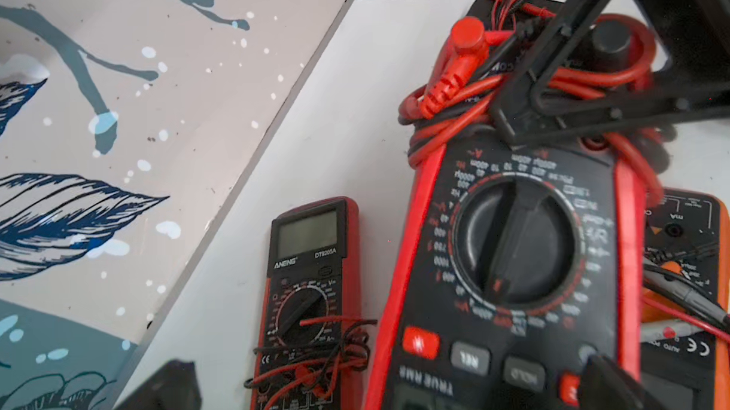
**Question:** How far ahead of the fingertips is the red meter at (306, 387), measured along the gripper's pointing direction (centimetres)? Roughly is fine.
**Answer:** 12 cm.

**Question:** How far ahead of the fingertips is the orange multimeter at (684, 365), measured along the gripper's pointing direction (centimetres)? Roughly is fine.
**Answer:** 8 cm.

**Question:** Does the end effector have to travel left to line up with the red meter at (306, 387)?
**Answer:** Yes.

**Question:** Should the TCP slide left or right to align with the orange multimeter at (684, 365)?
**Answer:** Right.

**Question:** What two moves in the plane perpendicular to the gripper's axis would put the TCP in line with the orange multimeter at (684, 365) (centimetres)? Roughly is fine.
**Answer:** 16 cm right and 11 cm down.

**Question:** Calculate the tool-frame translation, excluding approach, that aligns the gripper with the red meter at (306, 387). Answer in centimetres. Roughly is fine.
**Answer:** 6 cm left and 18 cm down.

